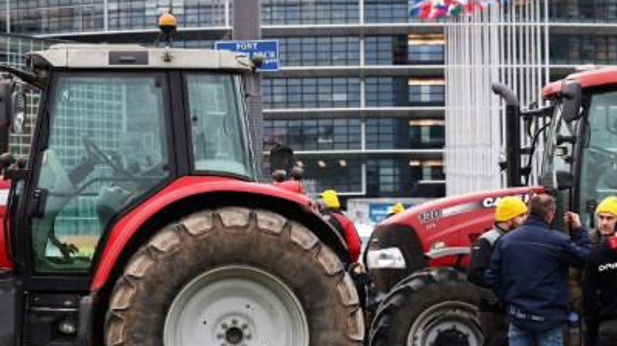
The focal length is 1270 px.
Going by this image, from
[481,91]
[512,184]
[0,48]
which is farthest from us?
[0,48]

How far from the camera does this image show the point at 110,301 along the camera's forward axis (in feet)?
27.5

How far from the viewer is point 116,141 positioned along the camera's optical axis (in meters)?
8.81

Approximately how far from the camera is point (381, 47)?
7870 cm

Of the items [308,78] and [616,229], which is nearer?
[616,229]

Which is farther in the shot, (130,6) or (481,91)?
(130,6)

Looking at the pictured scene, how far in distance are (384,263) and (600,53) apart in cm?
6960

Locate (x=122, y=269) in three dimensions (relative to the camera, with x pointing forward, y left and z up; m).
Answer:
(8.74, 1.27, -0.66)

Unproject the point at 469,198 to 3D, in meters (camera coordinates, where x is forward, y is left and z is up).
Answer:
(11.65, -1.48, -0.24)

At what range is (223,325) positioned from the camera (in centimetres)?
862

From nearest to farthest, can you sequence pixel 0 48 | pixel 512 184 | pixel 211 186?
pixel 211 186
pixel 512 184
pixel 0 48

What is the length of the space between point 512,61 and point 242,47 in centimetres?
5784

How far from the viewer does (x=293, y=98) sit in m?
78.8

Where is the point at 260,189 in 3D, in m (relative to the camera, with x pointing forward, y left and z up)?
(8.68, 0.33, -0.11)

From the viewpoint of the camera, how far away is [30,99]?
9031 mm

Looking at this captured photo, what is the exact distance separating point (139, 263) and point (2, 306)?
99 cm

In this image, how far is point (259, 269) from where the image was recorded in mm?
8517

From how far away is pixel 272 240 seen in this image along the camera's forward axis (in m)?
8.48

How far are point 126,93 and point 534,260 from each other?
3100mm

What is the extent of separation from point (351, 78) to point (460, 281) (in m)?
68.7

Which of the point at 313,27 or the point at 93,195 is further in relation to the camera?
the point at 313,27

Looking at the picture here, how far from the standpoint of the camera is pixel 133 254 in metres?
8.62

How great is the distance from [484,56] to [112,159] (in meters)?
47.8
